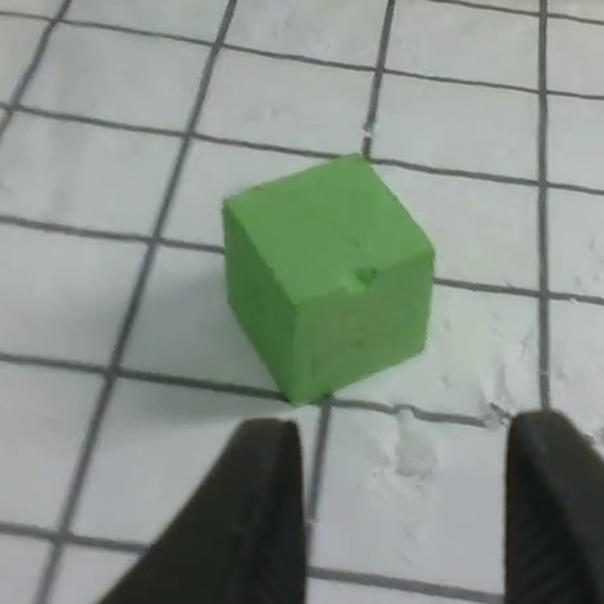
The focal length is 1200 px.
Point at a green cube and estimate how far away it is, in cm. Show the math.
Position in the image: (331, 250)
Edges: (287, 176), (374, 372)
Apparent size = √((374 - 287)² + (372 - 176)²) = 214 px
Physical size ≈ 4.7 cm
Distance from the camera = focal length · physical size / apparent size = 1200 · 4.7 / 214 = 26.4 cm
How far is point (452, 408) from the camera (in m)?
0.264
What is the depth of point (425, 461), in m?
0.254
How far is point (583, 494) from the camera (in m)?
0.097
